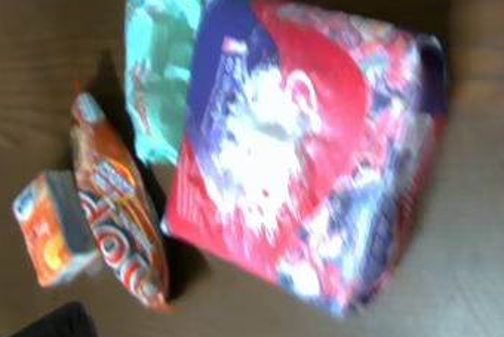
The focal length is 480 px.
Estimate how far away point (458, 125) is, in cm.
22.9
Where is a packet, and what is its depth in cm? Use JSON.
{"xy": [317, 98], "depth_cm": 19.7}
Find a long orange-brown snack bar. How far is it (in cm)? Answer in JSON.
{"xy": [116, 202], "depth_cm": 32.1}
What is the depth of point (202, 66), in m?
0.231
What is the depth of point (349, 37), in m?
0.194
